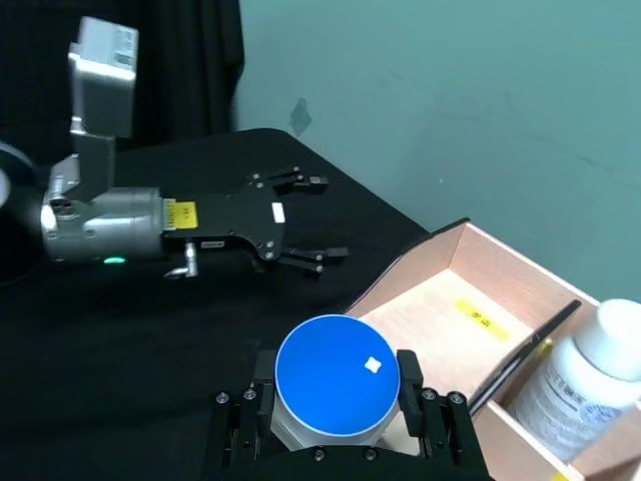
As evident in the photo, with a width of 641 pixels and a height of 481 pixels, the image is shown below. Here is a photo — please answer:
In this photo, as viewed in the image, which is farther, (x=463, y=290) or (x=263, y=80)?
(x=263, y=80)

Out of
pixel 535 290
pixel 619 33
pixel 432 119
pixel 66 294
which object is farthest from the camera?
pixel 432 119

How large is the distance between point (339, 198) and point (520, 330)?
0.357 m

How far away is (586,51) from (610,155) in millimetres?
100

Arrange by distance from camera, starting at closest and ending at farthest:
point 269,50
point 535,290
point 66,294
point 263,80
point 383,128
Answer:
point 535,290 < point 66,294 < point 383,128 < point 269,50 < point 263,80

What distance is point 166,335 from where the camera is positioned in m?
0.388

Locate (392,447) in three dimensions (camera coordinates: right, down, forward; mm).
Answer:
(45, 126, 239)

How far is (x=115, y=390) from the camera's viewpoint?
338mm

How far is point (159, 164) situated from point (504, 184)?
1.725ft

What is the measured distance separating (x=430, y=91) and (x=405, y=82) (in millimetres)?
44

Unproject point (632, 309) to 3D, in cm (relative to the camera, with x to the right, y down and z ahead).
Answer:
(16.1, 3.5, 20.0)

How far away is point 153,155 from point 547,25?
593 mm

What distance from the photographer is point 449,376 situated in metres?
0.284

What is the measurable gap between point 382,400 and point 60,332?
14.15 inches

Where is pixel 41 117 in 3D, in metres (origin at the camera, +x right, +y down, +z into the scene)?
(-0.598, -0.266, 0.845)

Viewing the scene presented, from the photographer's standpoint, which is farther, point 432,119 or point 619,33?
point 432,119

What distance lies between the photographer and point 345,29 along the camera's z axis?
1.959 feet

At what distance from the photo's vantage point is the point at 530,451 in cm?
22.8

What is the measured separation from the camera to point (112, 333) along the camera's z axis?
1.256 feet

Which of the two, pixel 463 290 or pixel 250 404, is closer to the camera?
pixel 250 404

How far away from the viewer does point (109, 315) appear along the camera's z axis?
400 mm

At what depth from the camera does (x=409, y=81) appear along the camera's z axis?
1.751 ft

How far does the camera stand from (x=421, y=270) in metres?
0.345
